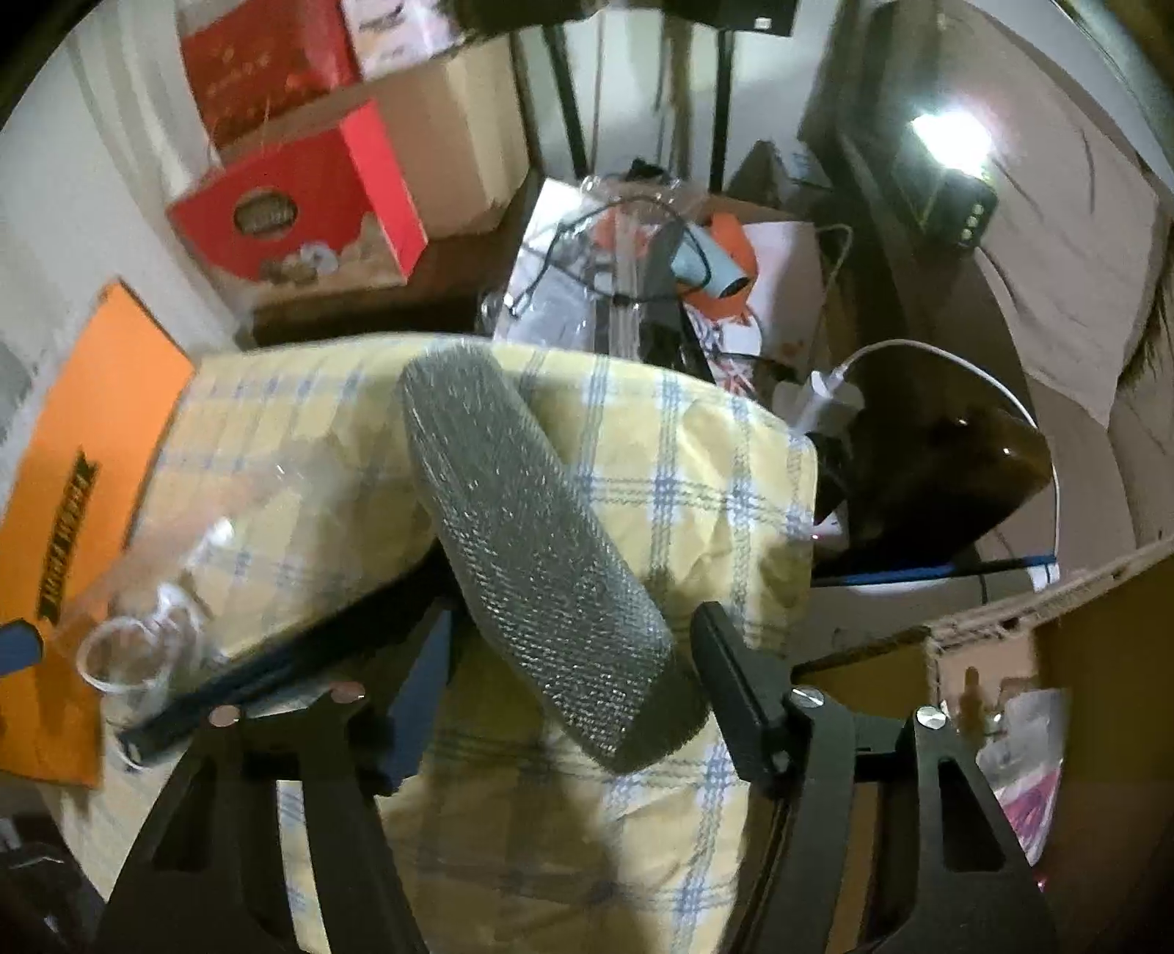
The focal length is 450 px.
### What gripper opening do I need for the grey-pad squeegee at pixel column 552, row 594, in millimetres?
43 millimetres

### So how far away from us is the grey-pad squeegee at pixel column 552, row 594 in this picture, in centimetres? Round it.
11 centimetres

